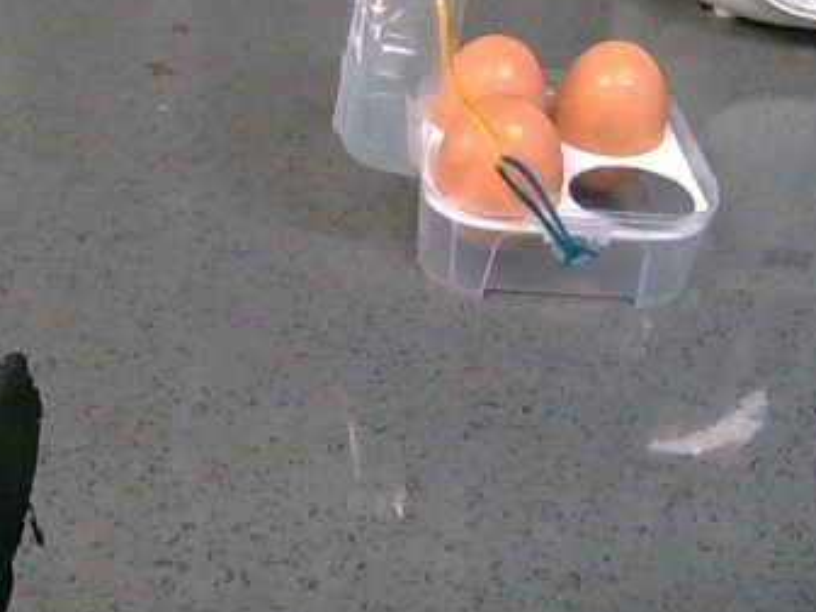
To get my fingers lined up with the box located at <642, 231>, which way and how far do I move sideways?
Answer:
right: 0.087 m
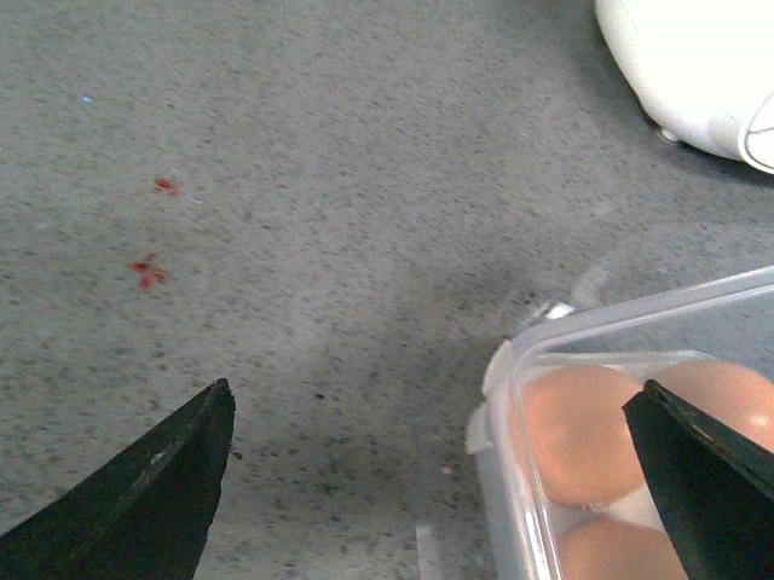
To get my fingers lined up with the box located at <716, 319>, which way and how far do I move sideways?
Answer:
right: 0.156 m
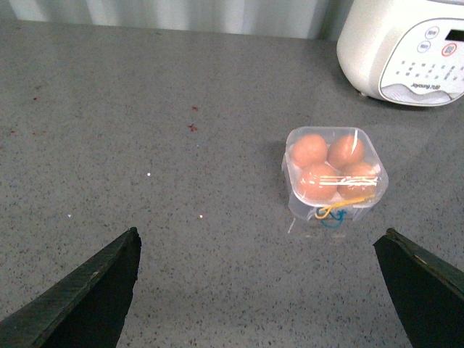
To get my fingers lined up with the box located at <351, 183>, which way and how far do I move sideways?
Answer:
right: 0.117 m
